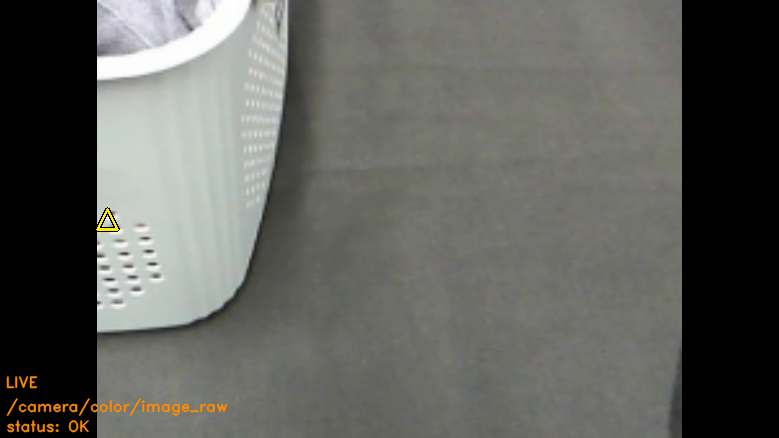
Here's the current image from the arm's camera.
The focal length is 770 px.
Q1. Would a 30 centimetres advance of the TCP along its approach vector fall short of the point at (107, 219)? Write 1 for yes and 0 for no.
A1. 0

